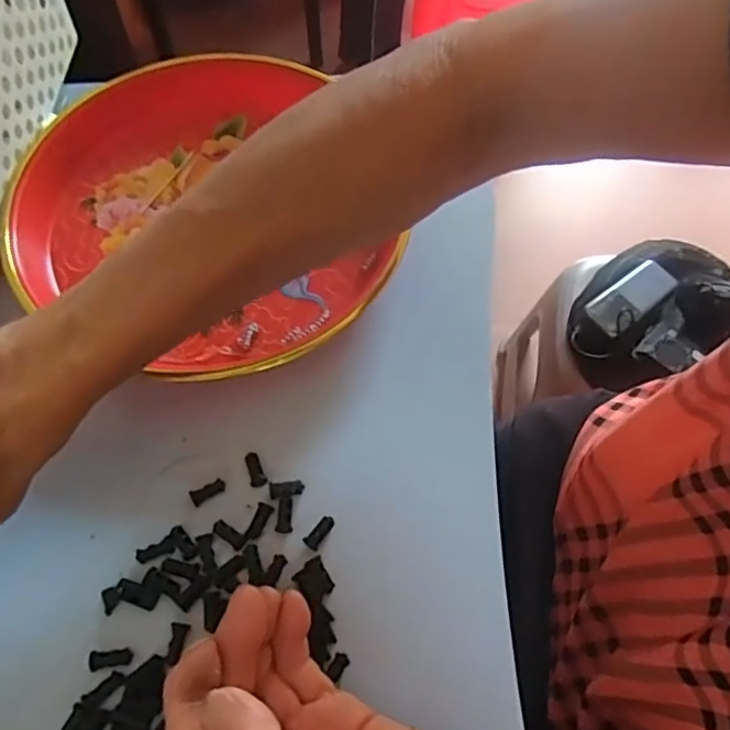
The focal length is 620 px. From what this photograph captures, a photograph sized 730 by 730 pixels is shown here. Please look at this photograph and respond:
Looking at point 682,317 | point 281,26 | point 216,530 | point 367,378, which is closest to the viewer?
point 216,530

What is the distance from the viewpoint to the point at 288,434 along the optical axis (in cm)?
31.0

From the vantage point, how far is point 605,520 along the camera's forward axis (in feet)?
1.248

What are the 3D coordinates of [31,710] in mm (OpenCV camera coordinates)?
(-138, 143, 256)

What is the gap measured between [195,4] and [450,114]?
1.656 m

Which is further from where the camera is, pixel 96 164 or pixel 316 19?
pixel 316 19

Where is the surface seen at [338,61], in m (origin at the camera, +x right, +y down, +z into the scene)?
(-0.063, -0.714, 1.461)

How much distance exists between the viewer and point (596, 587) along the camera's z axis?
35.2 centimetres

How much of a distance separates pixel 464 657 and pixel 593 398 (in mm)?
288

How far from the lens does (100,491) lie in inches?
11.73

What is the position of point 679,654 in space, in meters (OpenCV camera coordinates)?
(0.134, 0.123, 0.265)

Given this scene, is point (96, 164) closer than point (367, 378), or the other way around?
point (367, 378)

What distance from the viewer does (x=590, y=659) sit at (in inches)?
14.27

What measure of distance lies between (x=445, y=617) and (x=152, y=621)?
0.128 metres

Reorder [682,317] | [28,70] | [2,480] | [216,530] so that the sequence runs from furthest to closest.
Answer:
[682,317] > [28,70] > [216,530] > [2,480]

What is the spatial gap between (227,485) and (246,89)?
25.8 cm

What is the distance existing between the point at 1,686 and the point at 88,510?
0.077 meters

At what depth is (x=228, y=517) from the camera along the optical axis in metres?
0.291

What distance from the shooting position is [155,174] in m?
0.382

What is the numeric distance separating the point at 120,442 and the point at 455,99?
220mm

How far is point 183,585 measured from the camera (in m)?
0.277

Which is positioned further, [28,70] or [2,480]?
[28,70]

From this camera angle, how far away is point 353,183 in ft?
0.780
